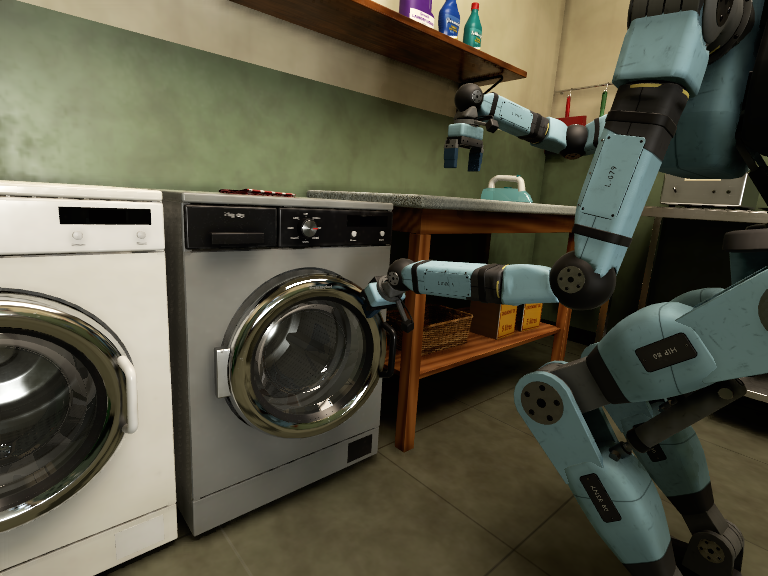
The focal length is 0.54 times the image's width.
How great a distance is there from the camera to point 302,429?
3.642 feet

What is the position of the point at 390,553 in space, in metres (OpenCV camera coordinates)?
(0.016, 0.660, 1.056)

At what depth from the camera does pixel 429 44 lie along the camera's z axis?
66.45 inches

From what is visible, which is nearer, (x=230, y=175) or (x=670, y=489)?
(x=670, y=489)

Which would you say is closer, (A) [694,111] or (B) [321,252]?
(A) [694,111]

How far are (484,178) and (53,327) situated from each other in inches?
87.20

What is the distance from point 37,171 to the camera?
1.171m

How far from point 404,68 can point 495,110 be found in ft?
3.198

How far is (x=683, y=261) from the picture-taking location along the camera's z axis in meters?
2.354

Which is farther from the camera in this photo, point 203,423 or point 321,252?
point 321,252

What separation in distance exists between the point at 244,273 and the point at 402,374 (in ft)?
2.225

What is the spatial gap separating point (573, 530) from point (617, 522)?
41.6cm

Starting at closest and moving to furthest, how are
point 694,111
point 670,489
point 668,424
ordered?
point 694,111
point 668,424
point 670,489

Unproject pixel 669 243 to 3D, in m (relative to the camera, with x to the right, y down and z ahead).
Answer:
(1.609, -0.251, 2.396)

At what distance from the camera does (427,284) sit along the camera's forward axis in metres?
0.907

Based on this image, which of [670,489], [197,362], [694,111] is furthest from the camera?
[670,489]

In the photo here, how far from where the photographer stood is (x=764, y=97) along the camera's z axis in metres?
0.645

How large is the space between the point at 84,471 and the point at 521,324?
1.758 metres

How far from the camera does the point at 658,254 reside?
8.009ft

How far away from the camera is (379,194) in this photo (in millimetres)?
1396

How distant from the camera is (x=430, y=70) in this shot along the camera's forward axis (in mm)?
2019

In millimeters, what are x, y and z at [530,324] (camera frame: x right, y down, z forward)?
(723, 180, 2097)

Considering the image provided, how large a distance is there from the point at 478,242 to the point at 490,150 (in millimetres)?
537
